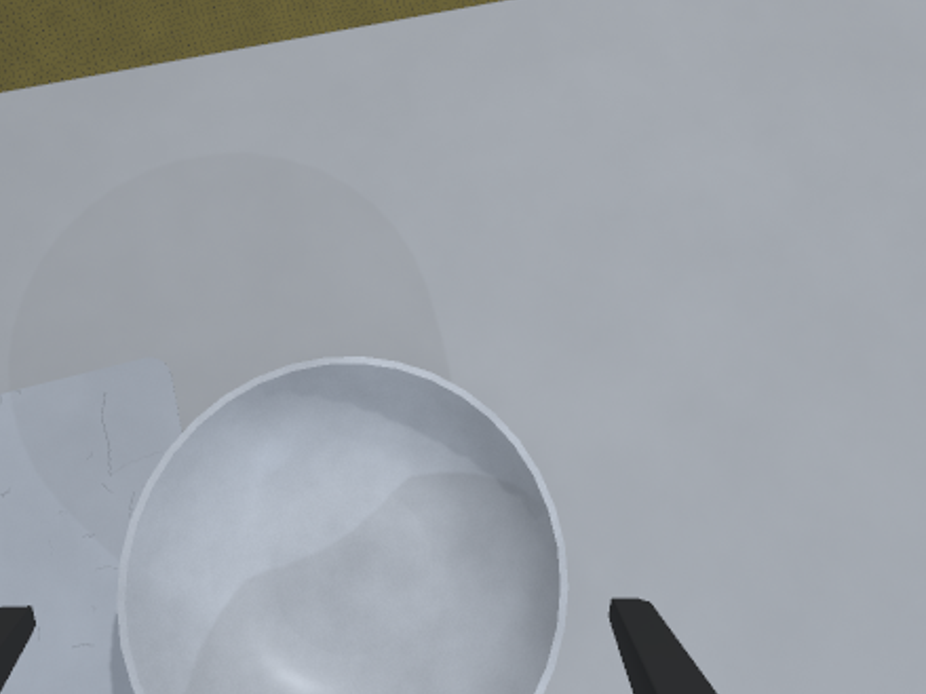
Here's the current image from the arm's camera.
### Homework: in the wrist camera image, how far above or below the gripper axis is the spot at pixel (x=870, y=125)?
Options: down: 4 cm | up: 4 cm
up: 4 cm

### side-to-side offset of the spot at pixel (x=922, y=549) from fingertips
Options: left: 25 cm | right: 25 cm
right: 25 cm

### Forward gap along the gripper's pointing direction between gripper tips and the bowl near (x=342, y=593)?
Options: 16 cm | 36 cm | 7 cm
16 cm

### Would the gripper have to move left or right to meet the spot at pixel (x=870, y=125)?
Options: right | left
right

